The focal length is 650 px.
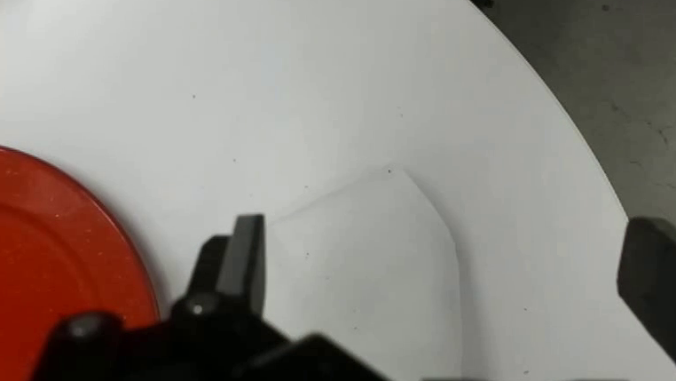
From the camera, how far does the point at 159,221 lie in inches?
16.82

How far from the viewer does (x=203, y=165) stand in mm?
424

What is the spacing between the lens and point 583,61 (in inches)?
48.76

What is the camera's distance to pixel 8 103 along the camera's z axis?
42.8 centimetres

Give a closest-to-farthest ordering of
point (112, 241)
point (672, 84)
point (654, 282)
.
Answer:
point (654, 282)
point (112, 241)
point (672, 84)

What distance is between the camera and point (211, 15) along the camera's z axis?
419 millimetres

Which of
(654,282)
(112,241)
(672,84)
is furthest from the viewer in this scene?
(672,84)

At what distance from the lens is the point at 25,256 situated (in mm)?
417

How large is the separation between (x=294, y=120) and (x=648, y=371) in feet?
0.90

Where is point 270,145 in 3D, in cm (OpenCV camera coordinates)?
(-4.4, -3.0, 42.2)

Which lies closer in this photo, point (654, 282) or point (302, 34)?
point (654, 282)

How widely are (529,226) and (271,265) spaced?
0.17 meters

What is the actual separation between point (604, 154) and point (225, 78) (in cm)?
101.2

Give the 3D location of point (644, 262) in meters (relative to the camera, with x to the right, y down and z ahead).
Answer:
(0.071, 0.017, 0.155)

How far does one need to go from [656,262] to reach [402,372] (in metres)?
0.30

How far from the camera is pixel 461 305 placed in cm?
42.2

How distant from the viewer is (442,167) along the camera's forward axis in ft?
1.37

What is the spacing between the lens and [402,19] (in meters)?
0.42

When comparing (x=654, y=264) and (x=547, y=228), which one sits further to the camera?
(x=547, y=228)

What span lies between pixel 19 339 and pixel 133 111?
16.6cm

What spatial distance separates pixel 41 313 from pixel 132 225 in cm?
8.1

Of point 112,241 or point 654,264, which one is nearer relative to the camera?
point 654,264

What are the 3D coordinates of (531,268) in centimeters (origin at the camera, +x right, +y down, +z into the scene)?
(12.2, 4.9, 41.9)
